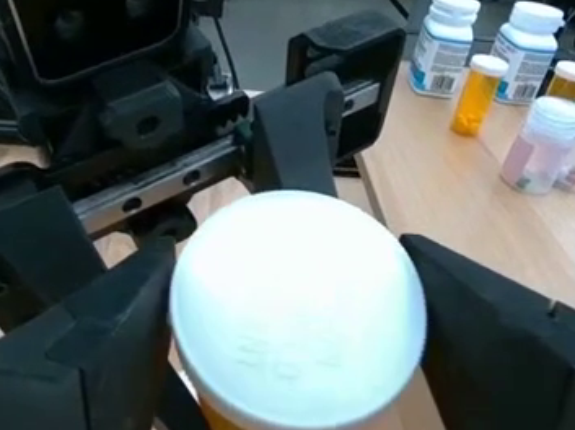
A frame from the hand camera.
> the bottle @ [541, 149], width
Give it in cm.
approximately 3.2 centimeters
> Determine the distance from the white cap @ [298, 310] to the bottle @ [541, 149]. Give it in cm.
approximately 32.4 centimeters
> What's your best estimate of how long the bottle @ [541, 149] is in cm?
approximately 6.6 centimeters
